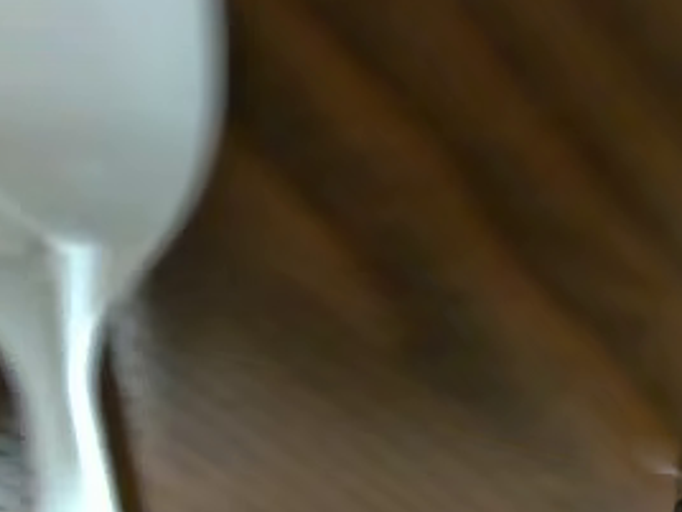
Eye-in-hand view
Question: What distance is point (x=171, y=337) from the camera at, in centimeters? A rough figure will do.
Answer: About 9 cm.

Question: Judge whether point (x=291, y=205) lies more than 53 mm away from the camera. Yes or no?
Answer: yes

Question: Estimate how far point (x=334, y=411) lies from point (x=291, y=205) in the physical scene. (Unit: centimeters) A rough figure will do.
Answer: It's about 3 cm.

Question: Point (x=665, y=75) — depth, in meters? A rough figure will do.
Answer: The camera is 0.08 m from point (x=665, y=75).

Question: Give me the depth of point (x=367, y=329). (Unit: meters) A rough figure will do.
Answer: The camera is 0.09 m from point (x=367, y=329).

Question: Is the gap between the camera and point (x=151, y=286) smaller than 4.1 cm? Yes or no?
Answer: no

